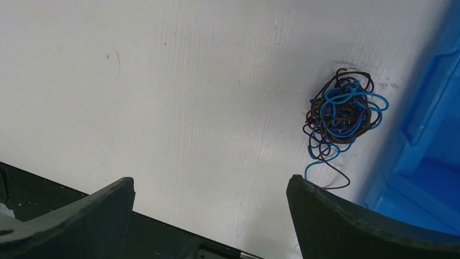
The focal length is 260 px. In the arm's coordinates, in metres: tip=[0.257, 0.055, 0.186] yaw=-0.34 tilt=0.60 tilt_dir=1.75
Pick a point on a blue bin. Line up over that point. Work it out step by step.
Blue bin: pixel (420, 192)
Spot straight below the gripper: (258, 111)
Offset right in the image ≈ 0.142 m
Offset up in the image ≈ -0.036 m
Image right, in the arm's axes = (cos(yaw), sin(yaw)) = (cos(-0.34), sin(-0.34)) = (0.943, -0.333)
Image up, in the arm's axes = (-sin(yaw), cos(yaw)) = (0.333, 0.943)
Move = offset right · image right + offset up · image up = 0.142 · (0.943, -0.333) + (-0.036) · (0.333, 0.943) = (0.122, -0.081) m
Target = tip + move = (0.257, 0.055) + (0.122, -0.081) = (0.379, -0.026) m
Length of the move = √(0.122² + (-0.081)²) = 0.146 m
Lined up before moving (within 0.02 m)? 0.146 ≥ 0.02, so no
